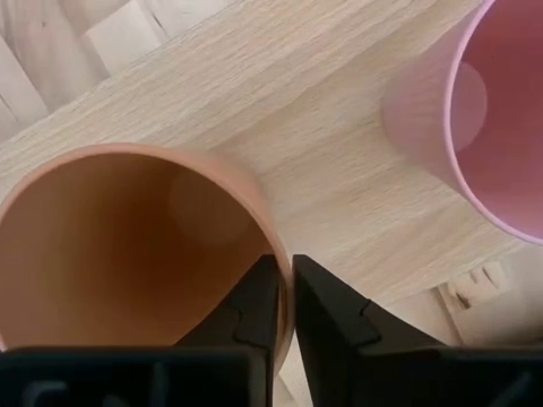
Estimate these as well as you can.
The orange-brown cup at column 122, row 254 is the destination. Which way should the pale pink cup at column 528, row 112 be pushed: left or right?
left

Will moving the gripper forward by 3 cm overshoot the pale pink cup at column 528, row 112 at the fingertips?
no

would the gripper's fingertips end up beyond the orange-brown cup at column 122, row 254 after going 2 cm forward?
no

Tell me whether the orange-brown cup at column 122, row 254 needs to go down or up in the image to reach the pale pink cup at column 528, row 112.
up

